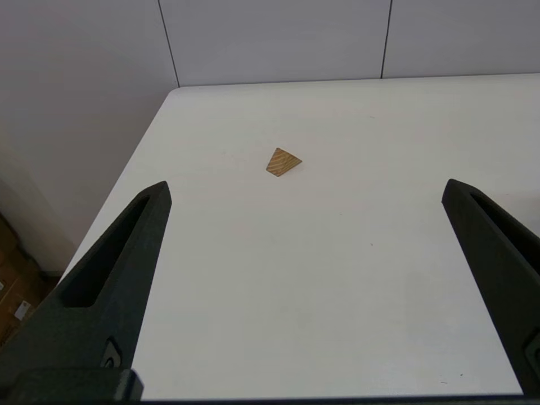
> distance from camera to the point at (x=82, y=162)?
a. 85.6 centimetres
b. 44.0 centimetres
a. 85.6 centimetres
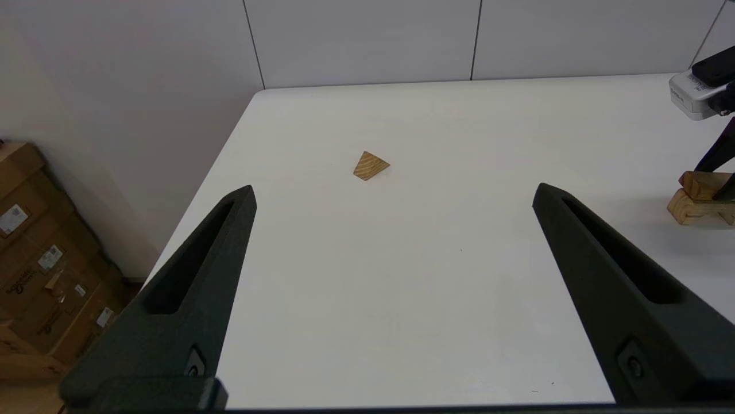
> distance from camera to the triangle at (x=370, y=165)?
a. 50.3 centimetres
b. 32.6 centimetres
a. 50.3 centimetres
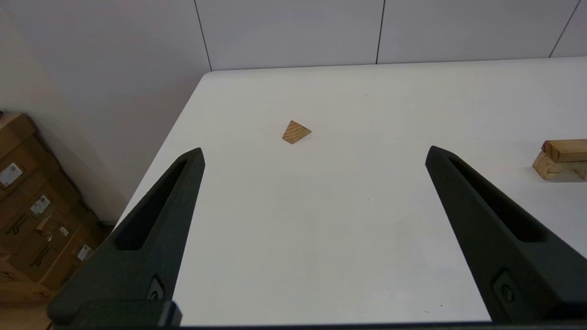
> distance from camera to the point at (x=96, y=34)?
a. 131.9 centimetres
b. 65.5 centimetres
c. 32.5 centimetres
b. 65.5 centimetres
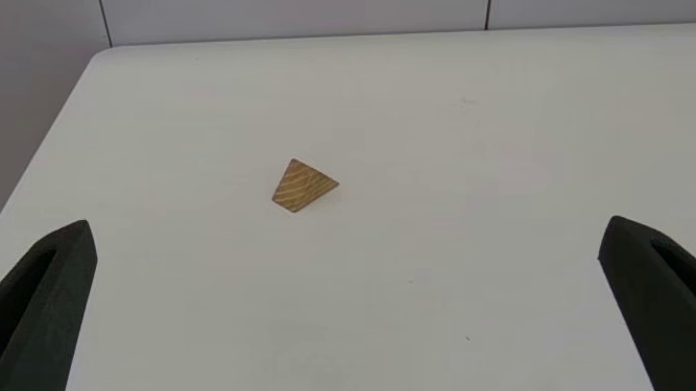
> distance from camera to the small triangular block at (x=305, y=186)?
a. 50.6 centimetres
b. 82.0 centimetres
a. 50.6 centimetres
